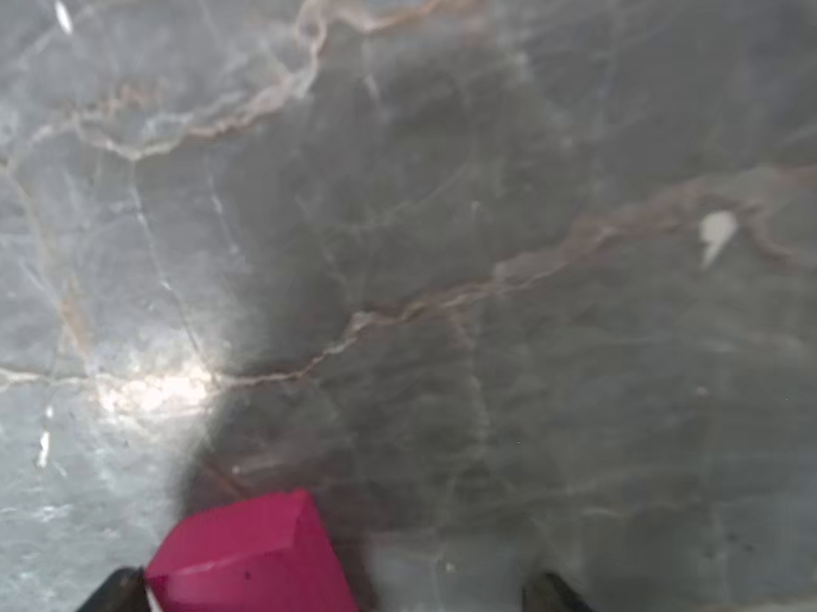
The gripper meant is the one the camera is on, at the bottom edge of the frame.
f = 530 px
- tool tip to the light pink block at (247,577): 2 cm.
